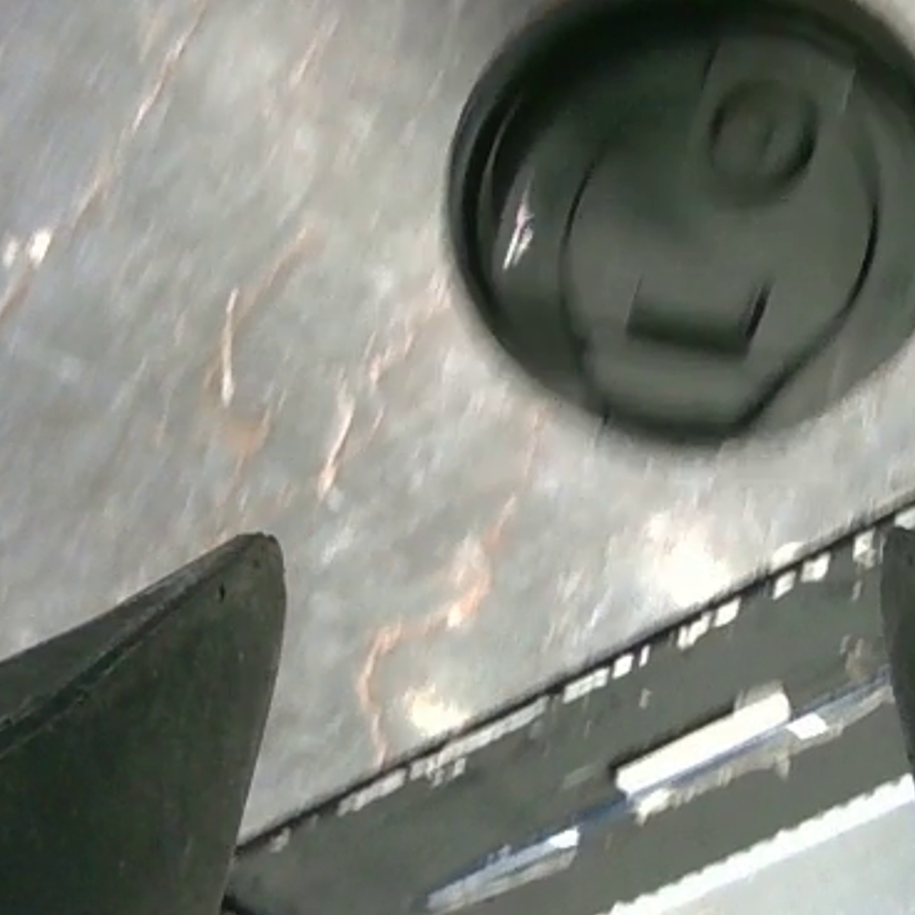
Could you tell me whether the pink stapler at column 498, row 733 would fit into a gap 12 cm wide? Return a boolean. can't see any pink stapler
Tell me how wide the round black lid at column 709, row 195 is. 7.8 cm
